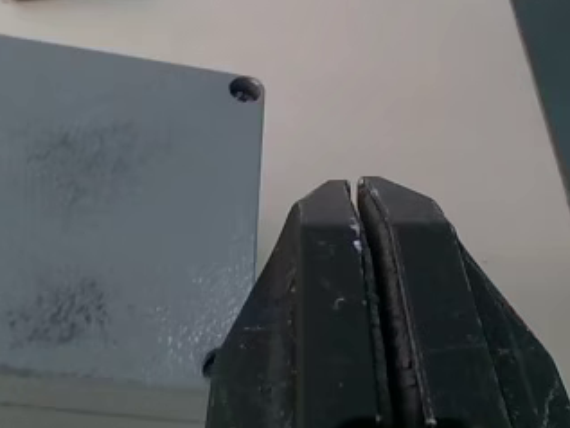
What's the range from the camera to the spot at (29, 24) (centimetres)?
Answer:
21.5 centimetres
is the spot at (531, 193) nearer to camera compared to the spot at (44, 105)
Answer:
no
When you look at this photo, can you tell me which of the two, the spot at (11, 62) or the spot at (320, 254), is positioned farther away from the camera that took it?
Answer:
the spot at (11, 62)
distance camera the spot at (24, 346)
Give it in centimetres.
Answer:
11.3 centimetres
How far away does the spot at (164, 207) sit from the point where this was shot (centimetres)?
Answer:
13.2 centimetres
